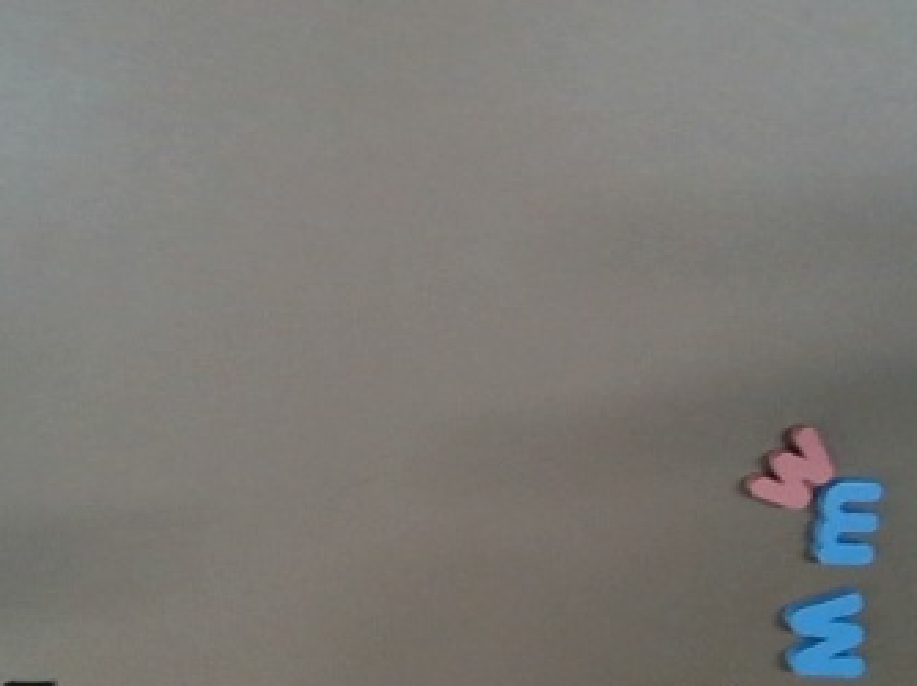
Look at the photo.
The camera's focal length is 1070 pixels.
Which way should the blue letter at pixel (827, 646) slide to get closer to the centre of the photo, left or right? Left.
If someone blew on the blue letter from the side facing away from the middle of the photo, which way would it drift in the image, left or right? Left.
